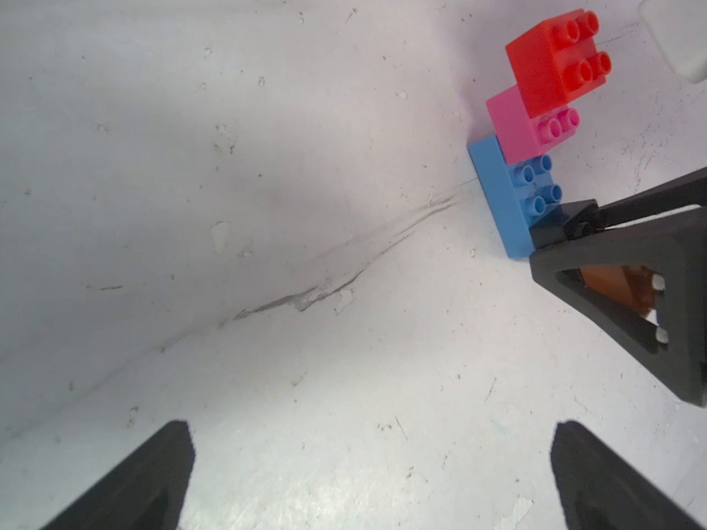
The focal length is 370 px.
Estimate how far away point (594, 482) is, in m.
0.080
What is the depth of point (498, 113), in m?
0.179
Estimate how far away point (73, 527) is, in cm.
6.2
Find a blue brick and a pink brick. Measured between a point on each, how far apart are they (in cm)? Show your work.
Blue brick: pixel (522, 194), depth ~ 19.2 cm
Pink brick: pixel (526, 135), depth ~ 17.4 cm
Difference in the image plane ~ 2.5 cm
Depth difference = 19.2 - 17.4 = 1.8 cm
Straight-line distance = sqrt(difference in the image plane**2 + depth difference**2) = sqrt(2.5**2 + 1.8**2) = 3.1 cm
